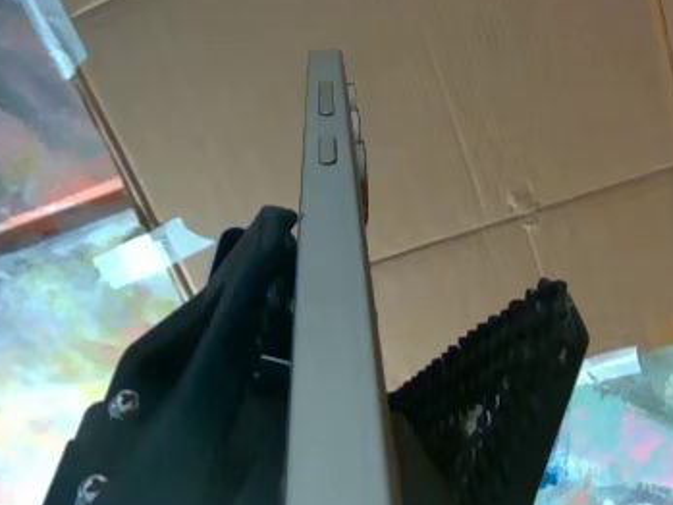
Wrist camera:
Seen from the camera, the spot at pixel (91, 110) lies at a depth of 69.9 cm.
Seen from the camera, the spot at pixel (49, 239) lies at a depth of 76.3 cm.
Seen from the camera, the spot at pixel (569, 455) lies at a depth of 82.2 cm.
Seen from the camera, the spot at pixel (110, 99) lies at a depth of 69.2 cm.
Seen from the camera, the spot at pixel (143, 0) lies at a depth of 64.9 cm.
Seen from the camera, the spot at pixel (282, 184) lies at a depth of 71.2 cm.
